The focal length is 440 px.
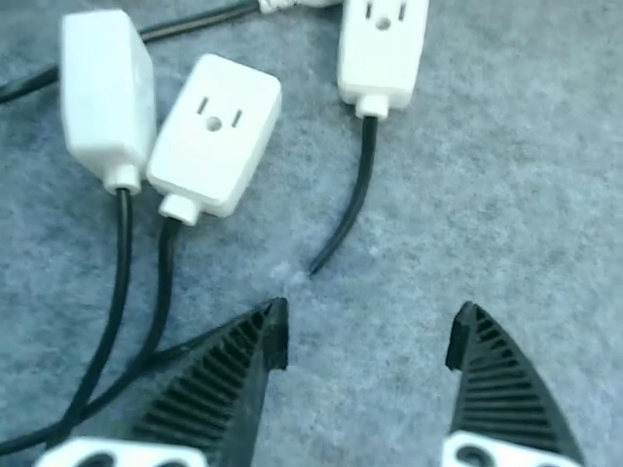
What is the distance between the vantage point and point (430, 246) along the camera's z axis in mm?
183

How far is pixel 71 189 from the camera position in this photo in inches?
6.82

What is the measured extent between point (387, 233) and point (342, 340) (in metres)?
0.048

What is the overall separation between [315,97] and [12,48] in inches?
5.08

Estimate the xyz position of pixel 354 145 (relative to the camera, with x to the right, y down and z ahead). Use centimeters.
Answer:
(1.4, -3.9, 19.3)

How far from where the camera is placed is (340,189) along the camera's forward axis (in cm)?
18.6

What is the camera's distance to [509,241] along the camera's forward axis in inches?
7.44

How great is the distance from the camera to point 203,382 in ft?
0.310

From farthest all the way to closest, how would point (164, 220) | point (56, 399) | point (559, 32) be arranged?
point (559, 32)
point (164, 220)
point (56, 399)

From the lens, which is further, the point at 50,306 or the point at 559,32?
the point at 559,32

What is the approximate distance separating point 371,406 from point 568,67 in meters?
0.191

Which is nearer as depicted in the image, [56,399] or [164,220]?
[56,399]

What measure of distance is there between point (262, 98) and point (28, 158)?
3.75 inches

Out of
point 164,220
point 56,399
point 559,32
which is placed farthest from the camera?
point 559,32

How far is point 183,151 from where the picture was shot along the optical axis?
6.47 inches

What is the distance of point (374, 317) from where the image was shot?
0.173m

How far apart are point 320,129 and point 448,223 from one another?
0.069 metres

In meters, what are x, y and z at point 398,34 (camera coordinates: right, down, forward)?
(0.032, -0.086, 0.189)

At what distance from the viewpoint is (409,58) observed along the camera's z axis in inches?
7.36

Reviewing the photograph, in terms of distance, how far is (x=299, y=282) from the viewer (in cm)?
17.2

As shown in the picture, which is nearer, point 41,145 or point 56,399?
point 56,399

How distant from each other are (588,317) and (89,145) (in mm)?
206

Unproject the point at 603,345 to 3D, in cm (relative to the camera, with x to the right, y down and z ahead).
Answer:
(11.5, 4.6, 18.1)
